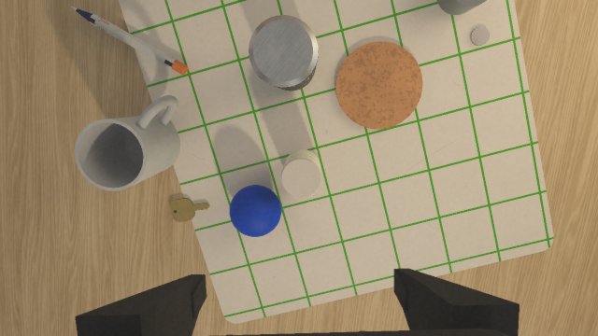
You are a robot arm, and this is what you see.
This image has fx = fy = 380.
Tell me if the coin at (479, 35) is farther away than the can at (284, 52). yes
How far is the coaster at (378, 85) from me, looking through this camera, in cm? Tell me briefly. From the lens, the coaster at (378, 85) is about 41.5cm away.
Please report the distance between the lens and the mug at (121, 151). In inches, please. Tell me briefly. The z-distance from the camera to the mug at (121, 151) is 16.8in.
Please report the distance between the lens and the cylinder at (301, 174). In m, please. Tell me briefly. From where the picture was taken, the cylinder at (301, 174) is about 0.371m away.
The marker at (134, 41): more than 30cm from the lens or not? yes
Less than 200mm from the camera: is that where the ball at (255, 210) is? no
